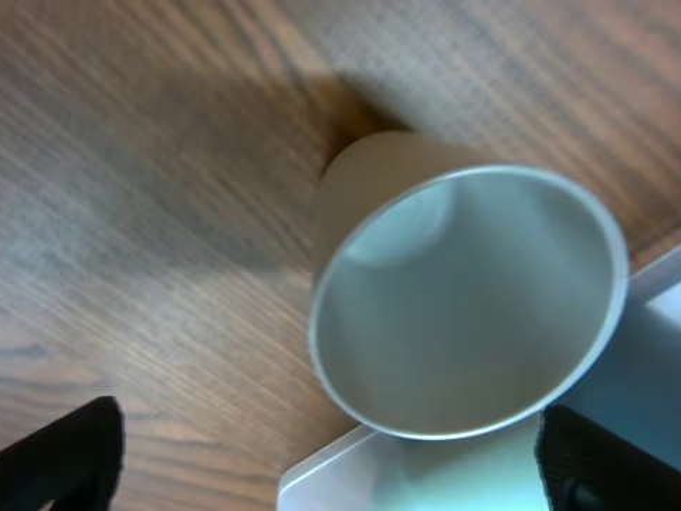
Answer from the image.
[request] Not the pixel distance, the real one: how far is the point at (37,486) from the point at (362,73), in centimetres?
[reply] 14.5
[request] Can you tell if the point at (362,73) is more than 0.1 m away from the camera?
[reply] Yes.
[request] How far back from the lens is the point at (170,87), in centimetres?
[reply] 15.3
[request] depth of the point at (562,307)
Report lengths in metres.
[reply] 0.122
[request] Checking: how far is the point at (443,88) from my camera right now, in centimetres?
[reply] 16.7
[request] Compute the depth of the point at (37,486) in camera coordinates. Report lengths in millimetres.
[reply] 68
